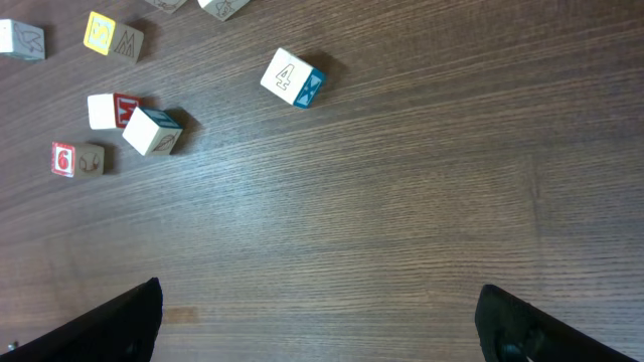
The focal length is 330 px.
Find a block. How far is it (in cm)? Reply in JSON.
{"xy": [153, 131], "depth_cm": 26.8}
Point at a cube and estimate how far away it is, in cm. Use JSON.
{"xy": [292, 79], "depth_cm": 22.9}
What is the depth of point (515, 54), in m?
0.213
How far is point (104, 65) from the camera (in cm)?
31.6
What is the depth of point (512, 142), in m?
0.218
